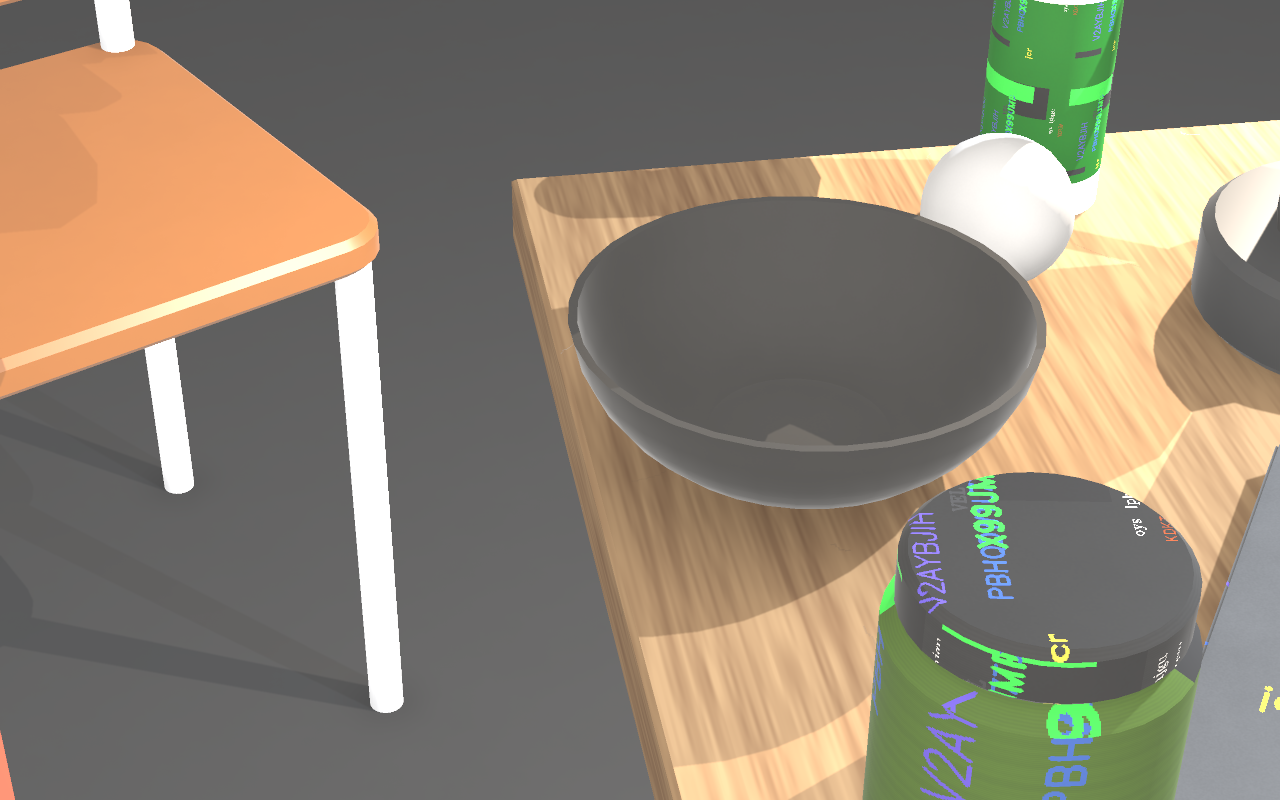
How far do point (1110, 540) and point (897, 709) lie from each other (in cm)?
5.8

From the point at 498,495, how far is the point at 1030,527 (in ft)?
5.351

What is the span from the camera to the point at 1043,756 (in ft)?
1.480

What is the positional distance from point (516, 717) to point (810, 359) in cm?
111.4

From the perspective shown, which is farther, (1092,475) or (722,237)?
(722,237)

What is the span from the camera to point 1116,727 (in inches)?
17.70

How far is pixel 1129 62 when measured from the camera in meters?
2.878

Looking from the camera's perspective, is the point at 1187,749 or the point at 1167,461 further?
the point at 1167,461

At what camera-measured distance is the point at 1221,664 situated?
2.054 feet

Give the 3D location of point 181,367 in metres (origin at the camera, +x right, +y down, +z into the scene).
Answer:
(-0.475, -0.034, 2.266)

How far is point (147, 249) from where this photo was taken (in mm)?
1561

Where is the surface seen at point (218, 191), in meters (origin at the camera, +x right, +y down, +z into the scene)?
(-0.314, -0.155, 1.632)

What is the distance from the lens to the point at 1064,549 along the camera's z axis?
0.467 meters

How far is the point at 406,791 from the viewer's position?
5.777 feet

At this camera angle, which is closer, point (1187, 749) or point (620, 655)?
point (1187, 749)

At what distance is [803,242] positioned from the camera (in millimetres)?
774

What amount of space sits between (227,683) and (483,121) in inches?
41.52

